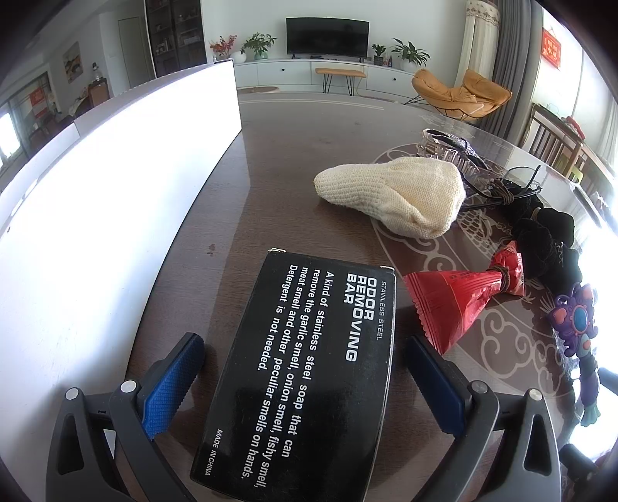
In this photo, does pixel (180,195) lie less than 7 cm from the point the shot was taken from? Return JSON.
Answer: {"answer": false}
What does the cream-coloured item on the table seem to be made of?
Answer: Knitted fabric
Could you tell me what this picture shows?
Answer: A gripper's two fingers are positioned around a dark printed box on a brown patterned table scattered with small items, with a living room in the background.
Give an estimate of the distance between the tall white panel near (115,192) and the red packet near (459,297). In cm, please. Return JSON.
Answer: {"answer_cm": 17.7}
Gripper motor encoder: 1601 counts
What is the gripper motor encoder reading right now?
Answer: The gripper motor encoder reads 1601 counts.
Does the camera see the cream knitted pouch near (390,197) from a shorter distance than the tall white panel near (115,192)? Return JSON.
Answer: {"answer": false}
